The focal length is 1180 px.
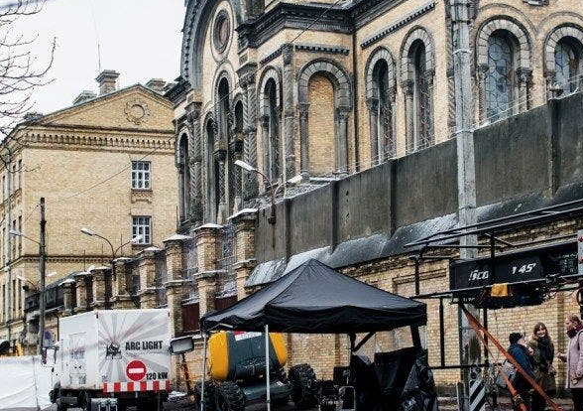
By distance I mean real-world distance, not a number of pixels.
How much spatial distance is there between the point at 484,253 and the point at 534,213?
10.0 m

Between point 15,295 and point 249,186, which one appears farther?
point 15,295

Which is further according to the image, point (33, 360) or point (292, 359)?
point (33, 360)

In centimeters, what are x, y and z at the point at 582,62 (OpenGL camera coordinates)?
(965, 476, -3882)

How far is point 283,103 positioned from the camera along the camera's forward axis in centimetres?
4382

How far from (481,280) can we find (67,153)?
59.2 metres

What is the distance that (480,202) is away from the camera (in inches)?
948

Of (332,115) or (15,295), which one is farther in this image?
(15,295)

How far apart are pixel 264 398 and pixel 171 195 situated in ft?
157

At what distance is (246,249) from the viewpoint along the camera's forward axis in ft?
116

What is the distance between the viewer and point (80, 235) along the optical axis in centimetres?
7091

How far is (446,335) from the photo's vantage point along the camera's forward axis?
80.1 ft

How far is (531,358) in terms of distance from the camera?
1738cm

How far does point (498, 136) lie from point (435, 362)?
5.07 meters

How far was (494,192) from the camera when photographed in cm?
2362

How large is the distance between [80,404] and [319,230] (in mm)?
7850

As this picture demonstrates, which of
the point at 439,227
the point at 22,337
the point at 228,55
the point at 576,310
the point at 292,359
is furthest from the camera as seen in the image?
the point at 22,337

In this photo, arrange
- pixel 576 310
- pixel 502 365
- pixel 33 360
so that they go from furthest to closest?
pixel 33 360, pixel 576 310, pixel 502 365

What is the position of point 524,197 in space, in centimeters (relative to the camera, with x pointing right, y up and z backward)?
(446, 16, -2252)

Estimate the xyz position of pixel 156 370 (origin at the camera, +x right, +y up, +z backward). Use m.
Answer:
(-3.46, -4.23, -30.60)

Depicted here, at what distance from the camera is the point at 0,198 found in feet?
237

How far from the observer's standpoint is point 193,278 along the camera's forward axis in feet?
134

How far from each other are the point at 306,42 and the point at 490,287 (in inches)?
1240
